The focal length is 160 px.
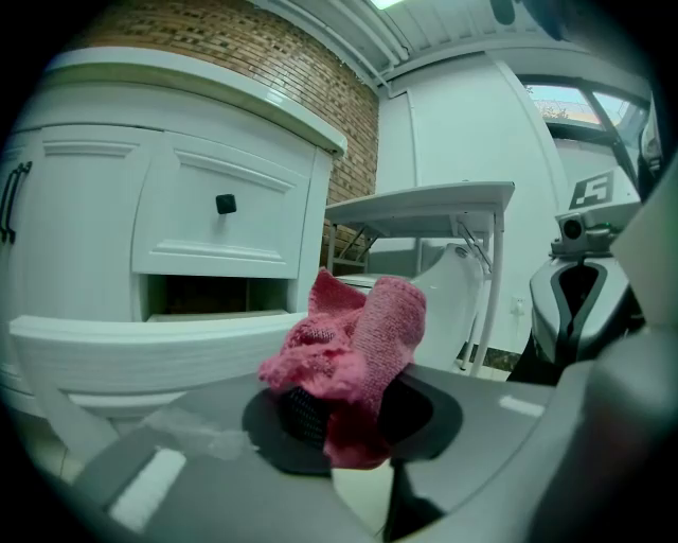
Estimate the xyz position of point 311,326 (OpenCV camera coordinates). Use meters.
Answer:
(-0.016, 0.026, 0.080)

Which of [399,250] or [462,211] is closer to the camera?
[462,211]

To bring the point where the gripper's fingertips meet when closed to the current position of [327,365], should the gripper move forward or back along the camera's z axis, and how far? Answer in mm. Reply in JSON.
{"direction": "back", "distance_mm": 44}

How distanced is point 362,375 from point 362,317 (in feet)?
0.091

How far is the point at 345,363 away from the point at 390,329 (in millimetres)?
26

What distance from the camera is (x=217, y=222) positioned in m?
0.213

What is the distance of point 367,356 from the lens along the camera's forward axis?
2.65 inches

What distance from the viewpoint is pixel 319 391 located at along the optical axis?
0.063 m

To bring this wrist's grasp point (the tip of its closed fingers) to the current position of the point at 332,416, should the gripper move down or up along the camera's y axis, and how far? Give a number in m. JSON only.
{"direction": "down", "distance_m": 0.019}

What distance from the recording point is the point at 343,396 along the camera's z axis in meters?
0.062

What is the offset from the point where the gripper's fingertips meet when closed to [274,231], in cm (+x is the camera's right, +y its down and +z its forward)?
(-13.6, -13.6, 17.6)

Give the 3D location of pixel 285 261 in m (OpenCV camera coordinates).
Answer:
(-0.113, -0.027, 0.306)

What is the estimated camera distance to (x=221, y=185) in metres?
0.206

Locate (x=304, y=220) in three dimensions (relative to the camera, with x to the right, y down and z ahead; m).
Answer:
(-0.081, -0.118, 0.326)

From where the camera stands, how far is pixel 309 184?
0.322 m

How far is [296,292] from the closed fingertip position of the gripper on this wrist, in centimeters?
24.8

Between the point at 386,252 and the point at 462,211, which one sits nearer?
the point at 462,211

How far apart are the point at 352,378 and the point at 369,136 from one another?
174.8 centimetres

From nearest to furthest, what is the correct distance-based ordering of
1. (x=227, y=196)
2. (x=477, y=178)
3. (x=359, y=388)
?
(x=359, y=388) < (x=227, y=196) < (x=477, y=178)

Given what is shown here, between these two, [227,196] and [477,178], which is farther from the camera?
[477,178]

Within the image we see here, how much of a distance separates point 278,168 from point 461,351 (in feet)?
3.831

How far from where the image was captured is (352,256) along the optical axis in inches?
41.27

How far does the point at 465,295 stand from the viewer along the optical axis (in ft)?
1.495

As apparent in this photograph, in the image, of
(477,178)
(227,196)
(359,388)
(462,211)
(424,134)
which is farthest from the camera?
(424,134)

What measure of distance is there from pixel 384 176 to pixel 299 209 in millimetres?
1255

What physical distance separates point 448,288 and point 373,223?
48.6 centimetres

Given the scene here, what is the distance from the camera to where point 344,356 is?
6.7cm
